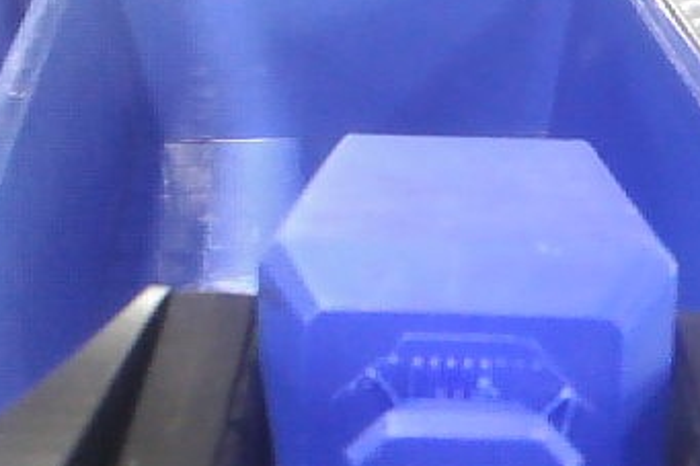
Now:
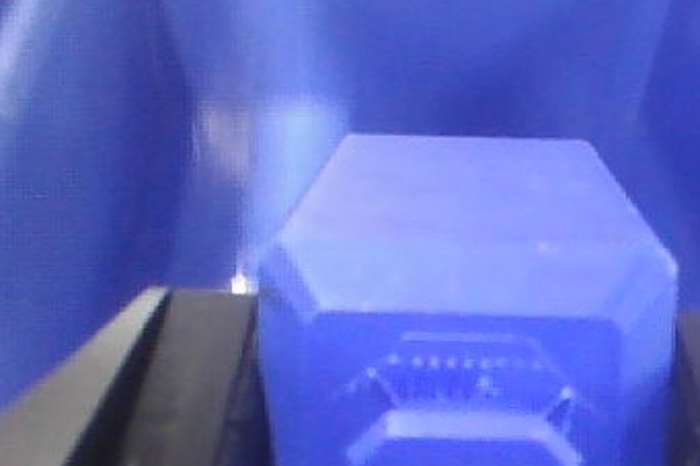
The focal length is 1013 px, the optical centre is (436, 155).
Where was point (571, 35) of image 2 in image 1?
[486, 66]
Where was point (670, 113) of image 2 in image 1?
[571, 127]
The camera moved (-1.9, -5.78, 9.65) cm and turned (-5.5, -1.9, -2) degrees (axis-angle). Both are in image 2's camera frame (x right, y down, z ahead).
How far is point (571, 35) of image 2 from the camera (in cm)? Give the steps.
Match in image 1: (486, 66)
Lens distortion: small
Without the rotation = (486, 66) rotated by (5.5, 1.9, 2) degrees = (525, -31)
Shift in y = -31 − 35 = -66 px
Pixels from centre = -31 − 155 = -186 px
Depth = (focal length × move down − pixels from centre × move ahead) / shift = (1013 × (-5.78) − (-186) × 9.65) / (-66) = (-5855.14 − (-1794.9)) / (-66) = -4060.24 / (-66) = 61.5 cm
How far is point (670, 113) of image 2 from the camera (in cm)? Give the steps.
Match in image 1: (571, 127)
Lens distortion: small
Without the rotation = (571, 127) rotated by (5.5, 1.9, 2) degrees = (609, 34)
Shift in y = 34 − 113 = -79 px
Pixels from centre = 34 − 155 = -121 px
Depth = (focal length × move down − pixels from centre × move ahead) / shift = (1013 × (-5.78) − (-121) × 9.65) / (-79) = (-5855.14 − (-1167.65)) / (-79) = -4687.49 / (-79) = 59.3 cm
